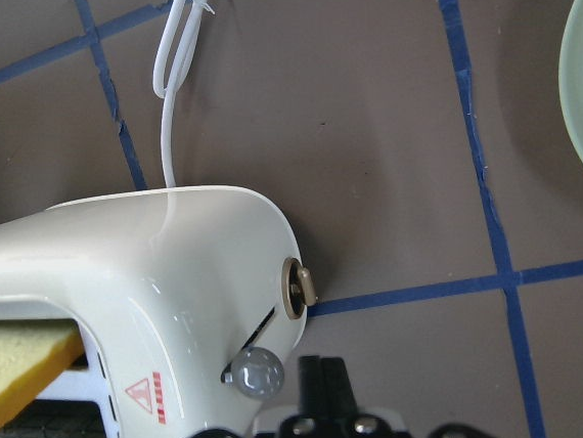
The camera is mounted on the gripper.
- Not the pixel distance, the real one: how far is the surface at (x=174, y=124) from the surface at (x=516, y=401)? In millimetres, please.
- 309 millimetres
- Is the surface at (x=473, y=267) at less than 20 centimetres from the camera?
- nope
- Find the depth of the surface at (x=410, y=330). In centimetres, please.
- 34 centimetres
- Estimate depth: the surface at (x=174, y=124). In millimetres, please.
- 348 millimetres
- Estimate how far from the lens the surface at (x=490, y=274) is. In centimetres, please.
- 31 centimetres
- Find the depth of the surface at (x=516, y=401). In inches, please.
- 13 inches
